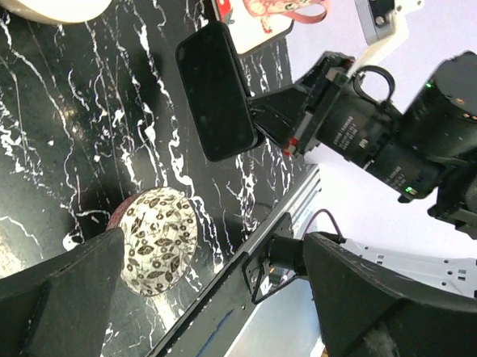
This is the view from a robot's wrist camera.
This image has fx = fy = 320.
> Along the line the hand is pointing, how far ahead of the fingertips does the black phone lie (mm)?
247mm.
